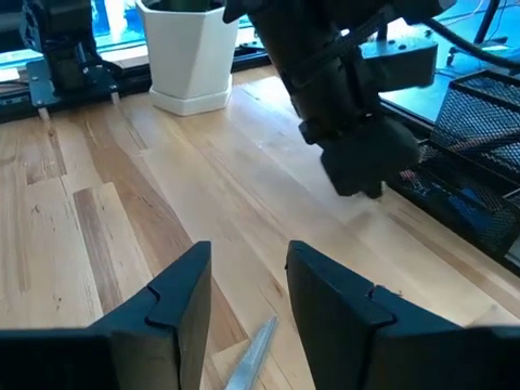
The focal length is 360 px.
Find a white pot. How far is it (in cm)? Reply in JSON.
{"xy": [190, 38], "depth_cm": 44.0}
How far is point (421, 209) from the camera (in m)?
0.342
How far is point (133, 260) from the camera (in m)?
0.304
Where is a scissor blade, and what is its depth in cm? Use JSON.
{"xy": [243, 372], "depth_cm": 22.5}
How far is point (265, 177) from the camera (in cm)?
39.2
